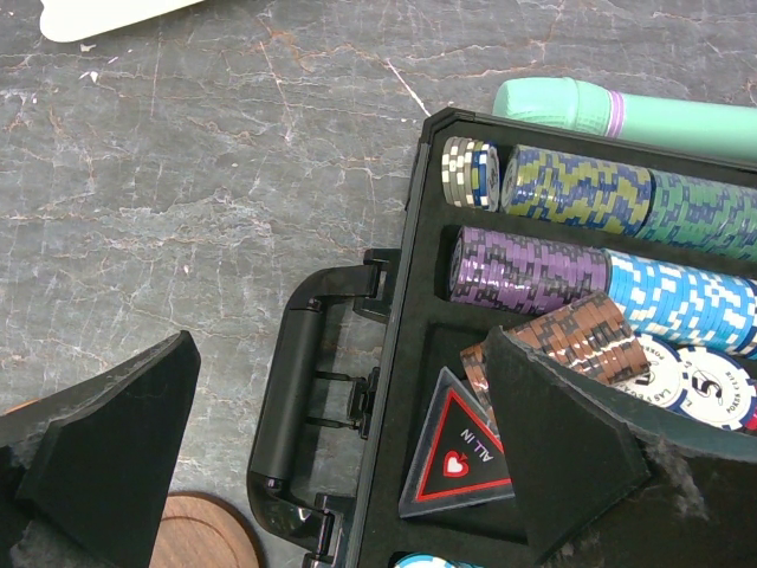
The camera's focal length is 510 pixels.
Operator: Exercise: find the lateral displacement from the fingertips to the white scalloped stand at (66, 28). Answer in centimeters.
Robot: left by 18.1 cm
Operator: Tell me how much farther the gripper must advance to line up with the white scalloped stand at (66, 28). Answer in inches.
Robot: ~10.1 in
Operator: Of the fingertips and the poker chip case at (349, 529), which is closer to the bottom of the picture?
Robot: the poker chip case at (349, 529)
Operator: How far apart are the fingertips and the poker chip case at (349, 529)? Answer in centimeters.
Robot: ~11.6 cm
